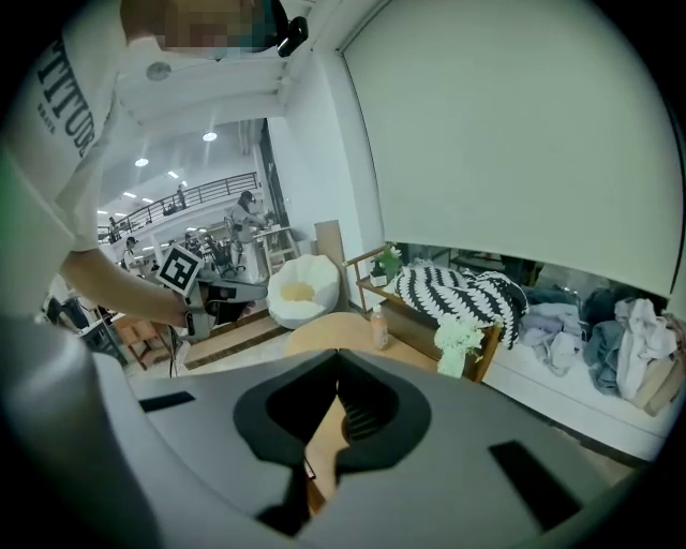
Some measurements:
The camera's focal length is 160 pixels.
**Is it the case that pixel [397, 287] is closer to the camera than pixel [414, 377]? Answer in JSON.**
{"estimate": false}

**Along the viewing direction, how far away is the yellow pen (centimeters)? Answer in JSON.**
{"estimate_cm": null}

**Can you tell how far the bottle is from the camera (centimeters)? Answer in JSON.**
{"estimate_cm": 62.1}

